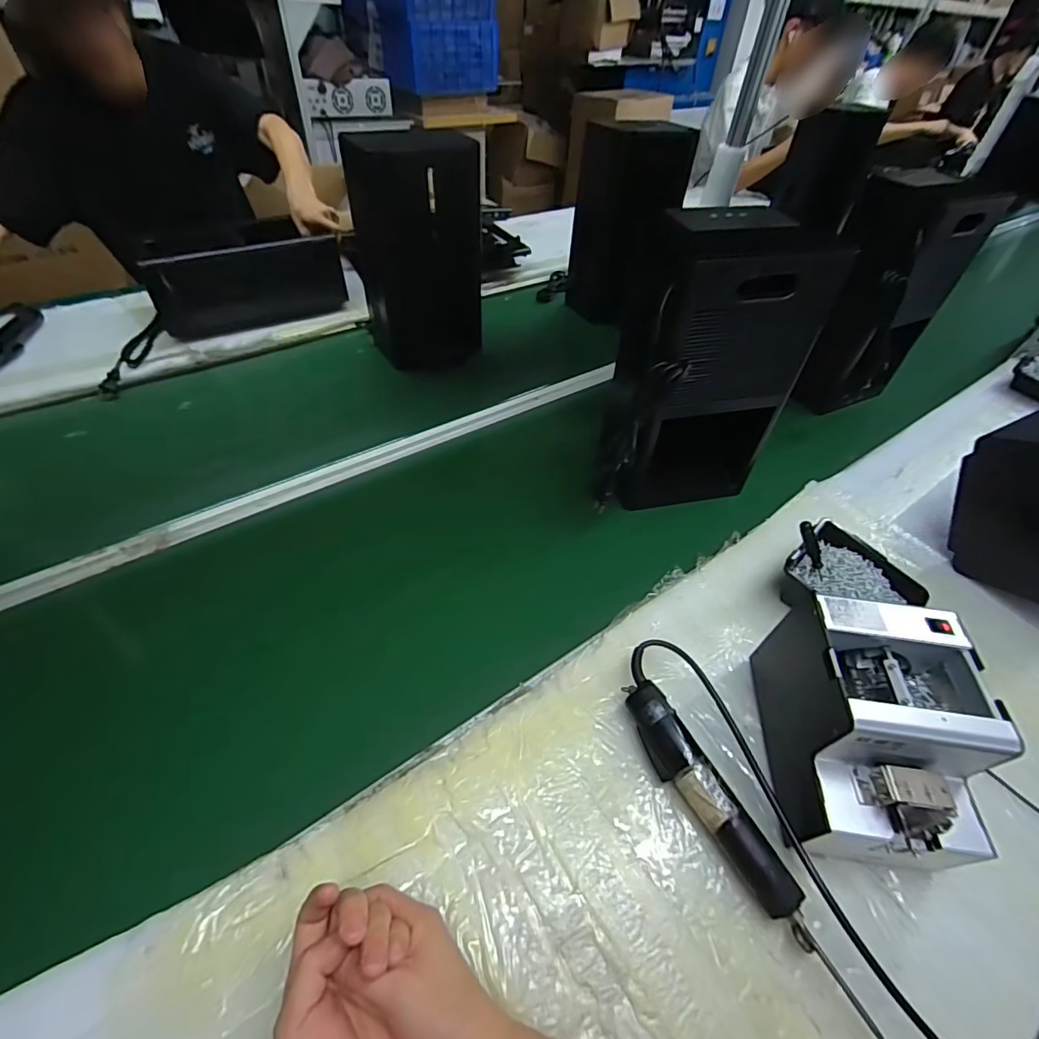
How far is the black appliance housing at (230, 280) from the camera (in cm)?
102.3
